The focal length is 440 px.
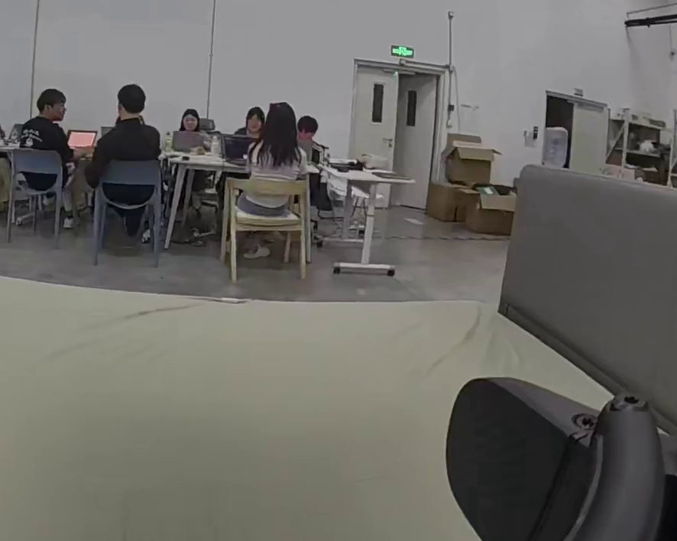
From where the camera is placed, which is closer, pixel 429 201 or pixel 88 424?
pixel 88 424

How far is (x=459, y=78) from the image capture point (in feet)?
21.043

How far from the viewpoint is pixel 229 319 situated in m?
1.280

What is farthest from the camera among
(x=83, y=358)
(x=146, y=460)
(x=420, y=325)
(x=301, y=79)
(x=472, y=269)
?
(x=301, y=79)

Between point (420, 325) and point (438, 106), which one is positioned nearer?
point (420, 325)

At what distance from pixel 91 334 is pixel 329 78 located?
5.617m

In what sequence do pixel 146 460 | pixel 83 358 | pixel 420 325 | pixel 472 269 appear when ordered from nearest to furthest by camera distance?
pixel 146 460 < pixel 83 358 < pixel 420 325 < pixel 472 269

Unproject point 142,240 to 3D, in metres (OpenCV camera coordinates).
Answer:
(-1.732, -0.225, 3.612)

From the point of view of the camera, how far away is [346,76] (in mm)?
5869

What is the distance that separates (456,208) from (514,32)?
3.334 metres

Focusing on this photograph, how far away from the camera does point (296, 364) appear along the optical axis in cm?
109.3

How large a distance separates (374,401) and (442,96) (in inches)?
251.67

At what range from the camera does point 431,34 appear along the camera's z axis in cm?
605.4

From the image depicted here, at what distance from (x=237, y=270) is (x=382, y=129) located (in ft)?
13.272

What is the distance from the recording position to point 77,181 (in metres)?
3.253

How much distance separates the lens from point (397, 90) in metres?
6.288

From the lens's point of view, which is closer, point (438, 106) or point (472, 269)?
point (472, 269)

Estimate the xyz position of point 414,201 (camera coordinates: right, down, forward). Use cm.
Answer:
(127.1, -107.8, 718.4)

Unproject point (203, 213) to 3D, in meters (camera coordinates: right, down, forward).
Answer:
(-1.524, -0.633, 4.765)

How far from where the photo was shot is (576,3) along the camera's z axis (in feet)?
22.023

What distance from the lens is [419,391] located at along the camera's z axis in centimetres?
104.4

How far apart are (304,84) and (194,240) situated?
3.112 m

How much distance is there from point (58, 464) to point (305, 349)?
0.697 m
